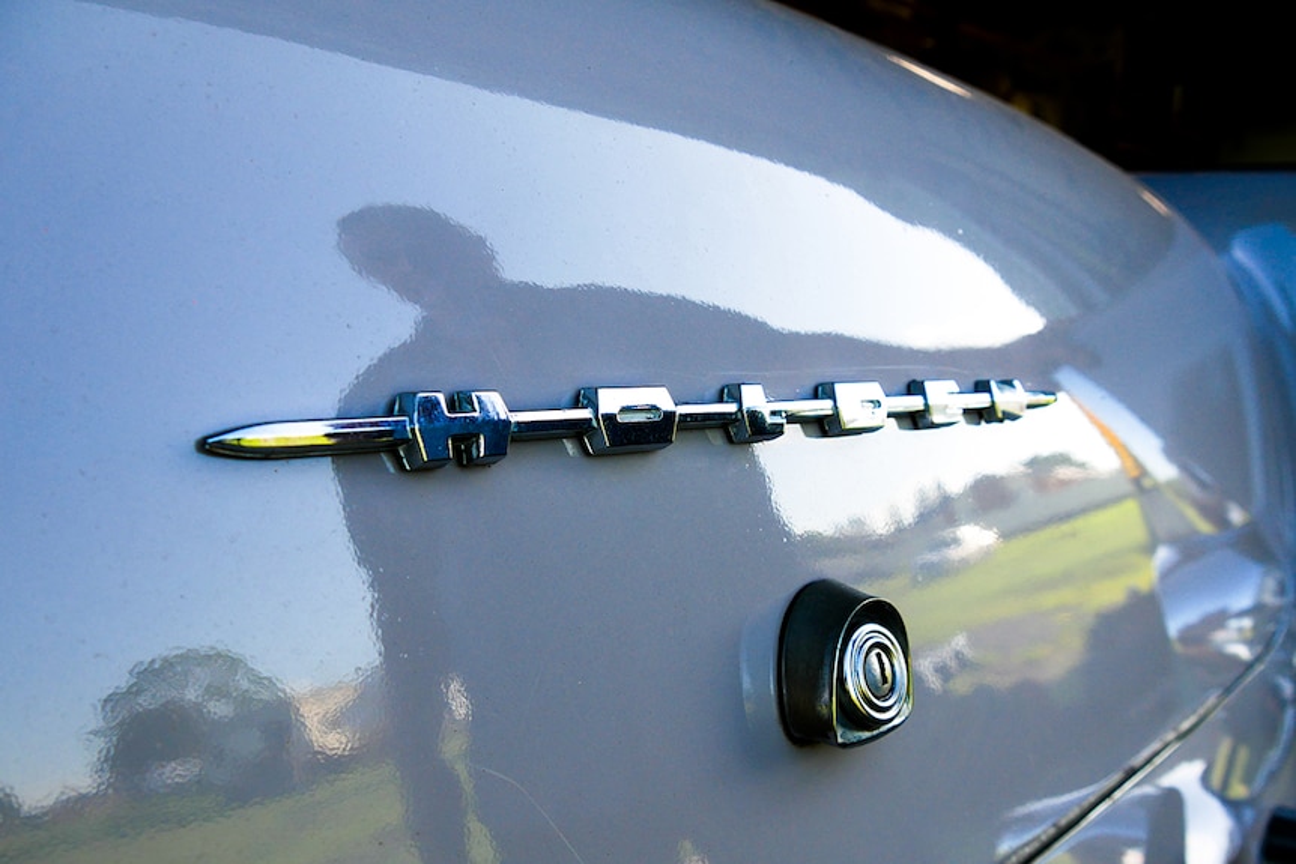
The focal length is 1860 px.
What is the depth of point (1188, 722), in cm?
70.0
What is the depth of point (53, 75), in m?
0.41
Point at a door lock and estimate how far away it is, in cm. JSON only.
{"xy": [842, 666], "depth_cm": 50.8}
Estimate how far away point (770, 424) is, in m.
0.52
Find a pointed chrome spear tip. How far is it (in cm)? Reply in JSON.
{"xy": [310, 438], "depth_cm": 42.5}
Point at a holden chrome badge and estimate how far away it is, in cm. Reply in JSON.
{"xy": [623, 422], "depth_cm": 48.1}
